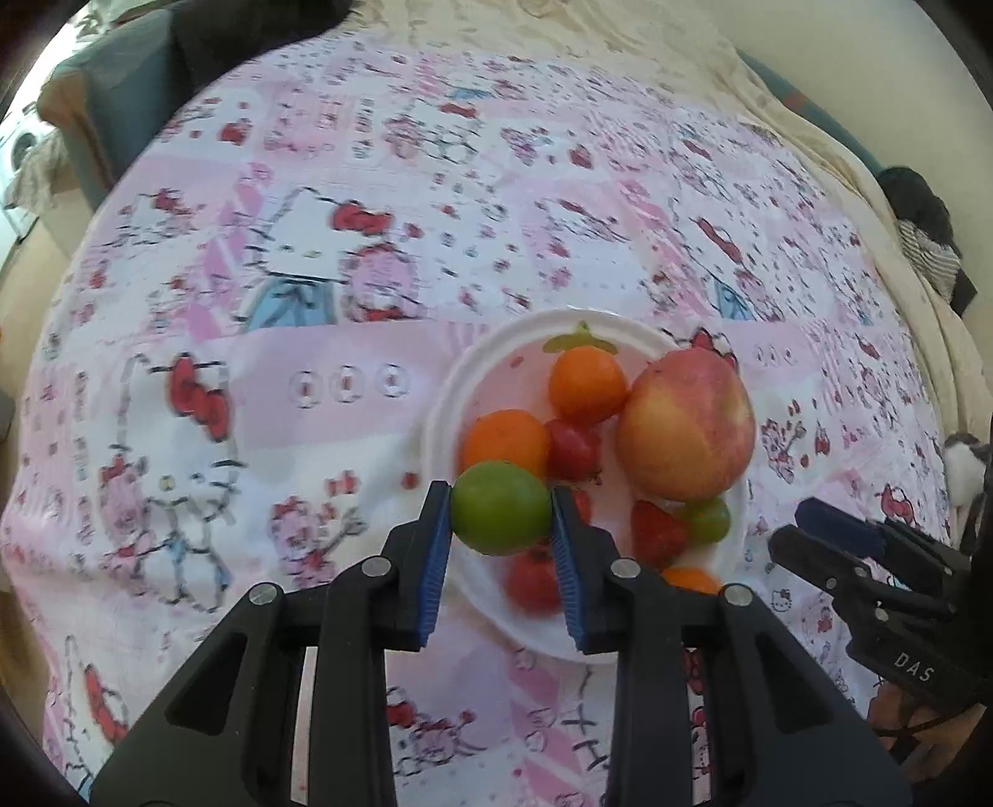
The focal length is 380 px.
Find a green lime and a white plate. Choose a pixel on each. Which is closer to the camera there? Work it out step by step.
Green lime: pixel (501, 505), depth ≈ 10.5 cm
White plate: pixel (504, 371), depth ≈ 20.8 cm
Compare the depths: 10.5 < 20.8
Answer: green lime
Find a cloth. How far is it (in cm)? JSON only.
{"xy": [463, 180], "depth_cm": 26.5}
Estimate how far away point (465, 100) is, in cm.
33.0
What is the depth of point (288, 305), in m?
0.175
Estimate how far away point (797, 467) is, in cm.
23.3
